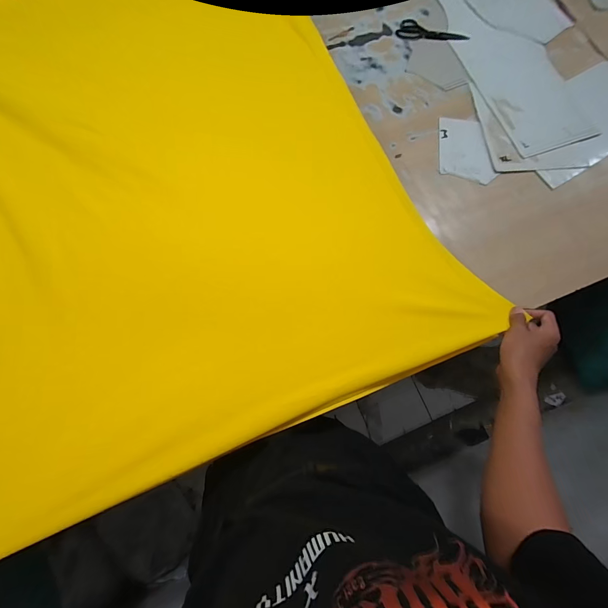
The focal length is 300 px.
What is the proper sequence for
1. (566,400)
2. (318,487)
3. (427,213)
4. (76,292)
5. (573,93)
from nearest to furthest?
(318,487)
(76,292)
(427,213)
(573,93)
(566,400)

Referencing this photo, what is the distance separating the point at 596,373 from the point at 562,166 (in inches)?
41.59

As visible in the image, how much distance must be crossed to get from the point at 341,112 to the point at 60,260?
25.48 inches

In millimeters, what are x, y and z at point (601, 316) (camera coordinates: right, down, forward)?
(1293, 52, 1302)

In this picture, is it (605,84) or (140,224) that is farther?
(605,84)

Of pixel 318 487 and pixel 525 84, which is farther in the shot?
pixel 525 84

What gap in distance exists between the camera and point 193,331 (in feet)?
2.090

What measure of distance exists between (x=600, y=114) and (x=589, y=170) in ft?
0.600

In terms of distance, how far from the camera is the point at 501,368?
490 millimetres

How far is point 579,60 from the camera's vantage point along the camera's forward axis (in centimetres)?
94.3

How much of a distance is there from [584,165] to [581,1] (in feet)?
1.922

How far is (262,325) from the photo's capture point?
712 mm

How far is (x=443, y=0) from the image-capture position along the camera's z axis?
0.942 m

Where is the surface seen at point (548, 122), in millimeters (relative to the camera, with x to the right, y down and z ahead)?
(706, -523, 864)

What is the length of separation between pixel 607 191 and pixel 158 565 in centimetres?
196.4

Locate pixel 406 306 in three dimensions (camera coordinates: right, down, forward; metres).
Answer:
(0.218, 0.005, 0.636)

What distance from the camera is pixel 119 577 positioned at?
3.626 feet

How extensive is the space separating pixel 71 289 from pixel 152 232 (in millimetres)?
171

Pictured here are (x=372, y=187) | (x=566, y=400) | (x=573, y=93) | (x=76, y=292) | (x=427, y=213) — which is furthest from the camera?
(x=566, y=400)

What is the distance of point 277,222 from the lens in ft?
2.279

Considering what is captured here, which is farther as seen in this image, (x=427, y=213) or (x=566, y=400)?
(x=566, y=400)

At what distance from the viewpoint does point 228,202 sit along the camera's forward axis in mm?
654

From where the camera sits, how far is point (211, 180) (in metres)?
0.638
